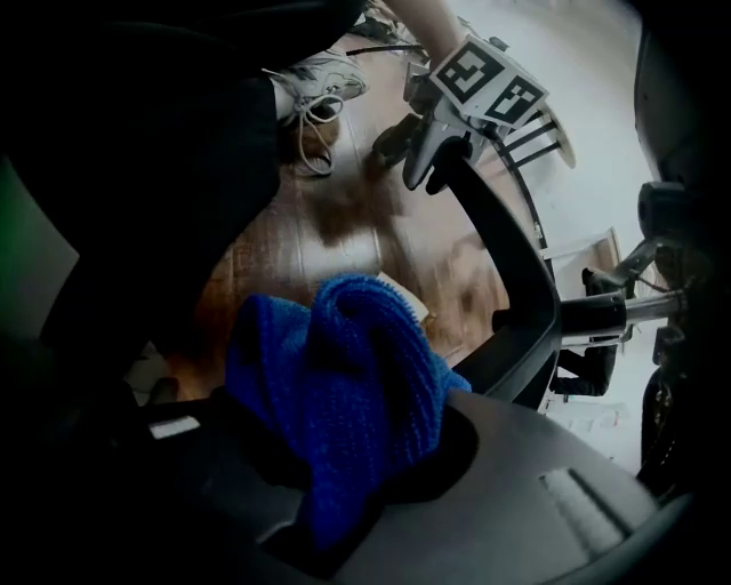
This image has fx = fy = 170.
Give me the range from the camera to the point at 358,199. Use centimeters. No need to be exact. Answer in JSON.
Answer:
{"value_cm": 22}
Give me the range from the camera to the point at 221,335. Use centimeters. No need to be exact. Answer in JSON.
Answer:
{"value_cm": 12}
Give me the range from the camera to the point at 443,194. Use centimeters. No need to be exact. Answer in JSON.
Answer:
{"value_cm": 35}
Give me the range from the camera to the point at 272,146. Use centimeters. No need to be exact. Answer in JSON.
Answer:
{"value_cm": 13}
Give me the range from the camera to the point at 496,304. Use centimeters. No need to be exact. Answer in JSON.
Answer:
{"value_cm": 40}
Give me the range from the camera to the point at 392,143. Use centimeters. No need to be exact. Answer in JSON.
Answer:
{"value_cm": 21}
